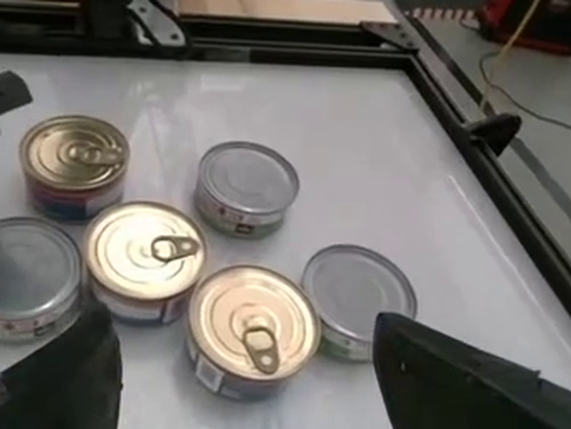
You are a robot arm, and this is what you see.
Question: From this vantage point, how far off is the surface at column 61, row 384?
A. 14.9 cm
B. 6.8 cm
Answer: B. 6.8 cm

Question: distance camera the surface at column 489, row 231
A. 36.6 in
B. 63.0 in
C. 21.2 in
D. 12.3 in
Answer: C. 21.2 in

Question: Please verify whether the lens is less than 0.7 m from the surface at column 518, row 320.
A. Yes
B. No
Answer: A. Yes

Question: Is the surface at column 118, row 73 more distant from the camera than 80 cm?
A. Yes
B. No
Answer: B. No

